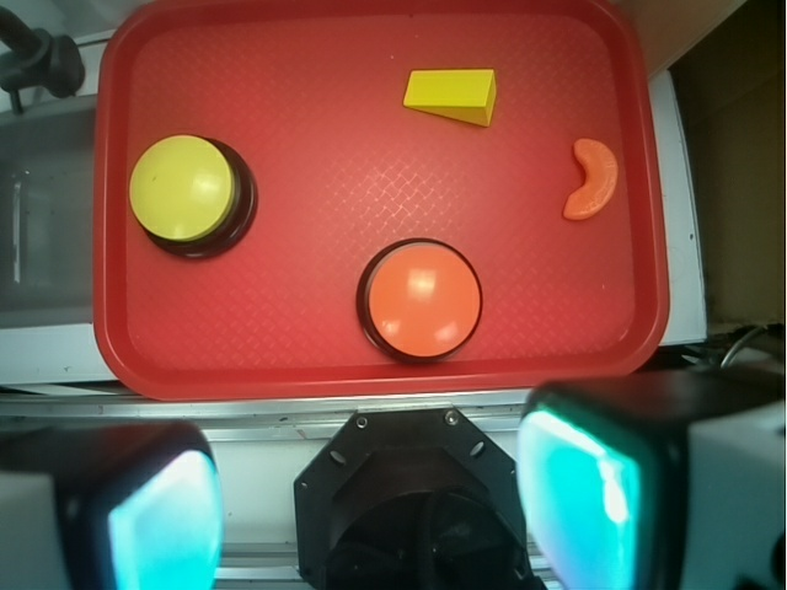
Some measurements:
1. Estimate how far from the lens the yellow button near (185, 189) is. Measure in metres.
0.255 m
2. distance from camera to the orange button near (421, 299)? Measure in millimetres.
255 mm
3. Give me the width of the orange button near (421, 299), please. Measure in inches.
3.1 in
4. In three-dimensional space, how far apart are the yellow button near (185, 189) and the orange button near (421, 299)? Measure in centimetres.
16.6 cm
